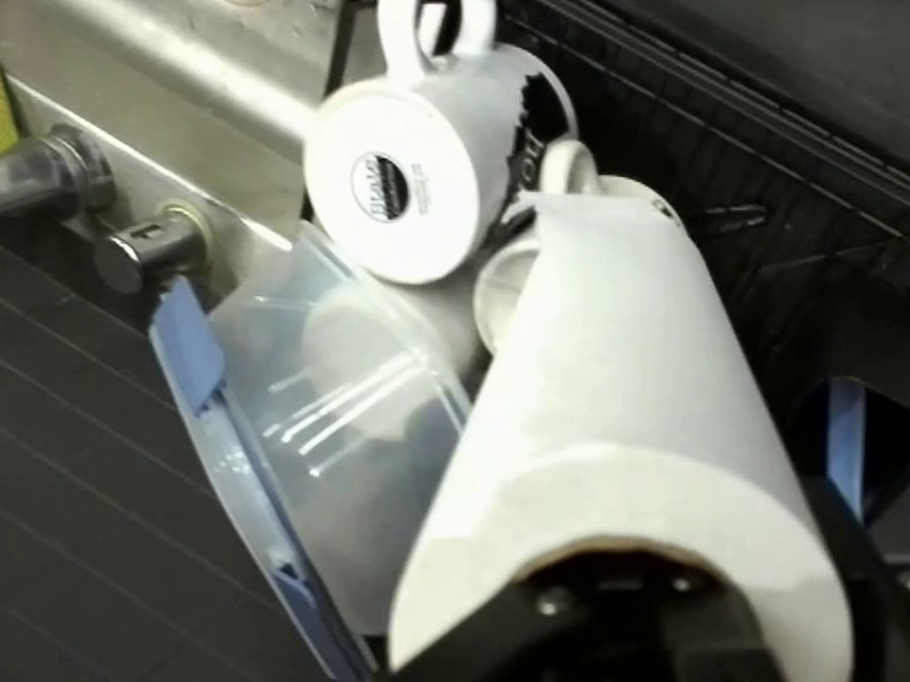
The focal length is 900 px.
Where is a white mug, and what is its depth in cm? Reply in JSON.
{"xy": [432, 137], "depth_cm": 35.7}
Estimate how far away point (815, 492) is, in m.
0.159
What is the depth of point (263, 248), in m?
0.638
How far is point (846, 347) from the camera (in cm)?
35.0
